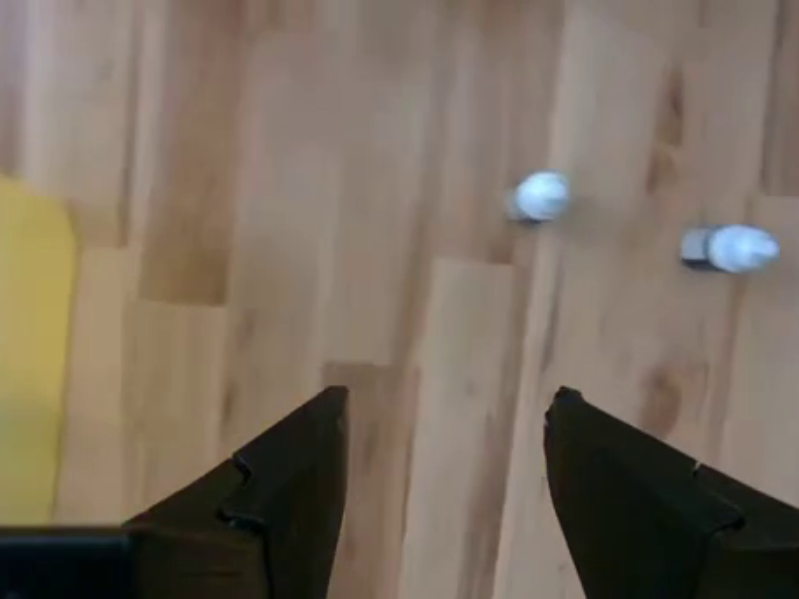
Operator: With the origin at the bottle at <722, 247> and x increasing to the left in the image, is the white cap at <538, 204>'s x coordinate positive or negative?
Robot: positive
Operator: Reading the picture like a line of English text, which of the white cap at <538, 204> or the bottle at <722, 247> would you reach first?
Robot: the white cap
